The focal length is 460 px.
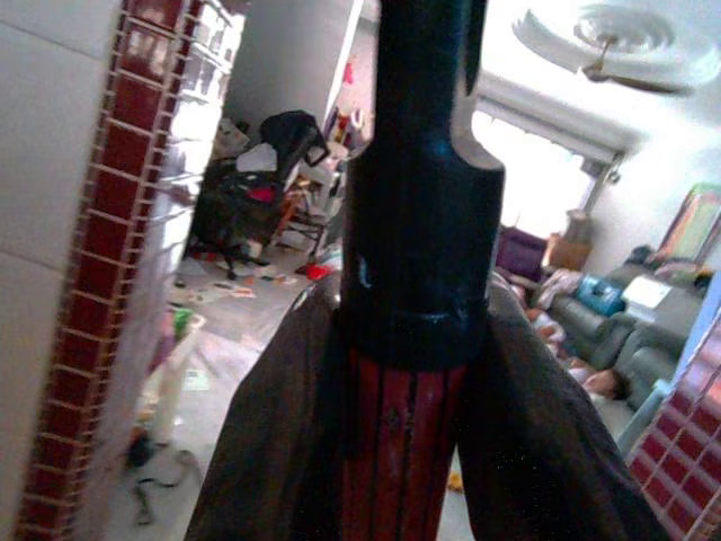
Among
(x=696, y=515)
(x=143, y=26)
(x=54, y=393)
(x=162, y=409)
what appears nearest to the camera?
(x=143, y=26)

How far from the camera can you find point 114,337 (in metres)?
0.53

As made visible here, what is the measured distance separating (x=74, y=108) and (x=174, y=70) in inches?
4.28

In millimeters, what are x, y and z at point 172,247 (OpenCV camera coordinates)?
(-259, -29, 614)

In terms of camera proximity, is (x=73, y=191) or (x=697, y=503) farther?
(x=697, y=503)

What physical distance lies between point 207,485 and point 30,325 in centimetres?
57.8

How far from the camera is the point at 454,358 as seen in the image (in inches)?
2.66

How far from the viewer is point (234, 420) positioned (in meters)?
0.07

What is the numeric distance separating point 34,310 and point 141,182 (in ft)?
0.67

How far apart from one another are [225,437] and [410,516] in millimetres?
35

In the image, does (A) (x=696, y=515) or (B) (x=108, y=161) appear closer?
(B) (x=108, y=161)

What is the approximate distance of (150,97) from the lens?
44.4 centimetres

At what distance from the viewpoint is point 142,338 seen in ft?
2.04

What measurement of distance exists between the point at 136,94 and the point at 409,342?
1.564 ft

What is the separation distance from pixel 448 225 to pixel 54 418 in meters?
0.65

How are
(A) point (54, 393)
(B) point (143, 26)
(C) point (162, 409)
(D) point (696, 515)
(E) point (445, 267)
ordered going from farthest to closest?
(C) point (162, 409) > (D) point (696, 515) > (A) point (54, 393) > (B) point (143, 26) > (E) point (445, 267)

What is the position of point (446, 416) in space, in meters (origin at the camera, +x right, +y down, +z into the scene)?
(0.013, 0.023, 0.071)

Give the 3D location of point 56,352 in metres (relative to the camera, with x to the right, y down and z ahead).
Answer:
(-0.357, 0.096, 0.526)

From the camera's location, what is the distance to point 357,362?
2.76 inches

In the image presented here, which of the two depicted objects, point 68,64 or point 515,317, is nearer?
point 515,317

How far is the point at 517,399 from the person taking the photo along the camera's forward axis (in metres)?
0.06

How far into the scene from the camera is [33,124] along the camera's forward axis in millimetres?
457

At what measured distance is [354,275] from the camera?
0.07 metres
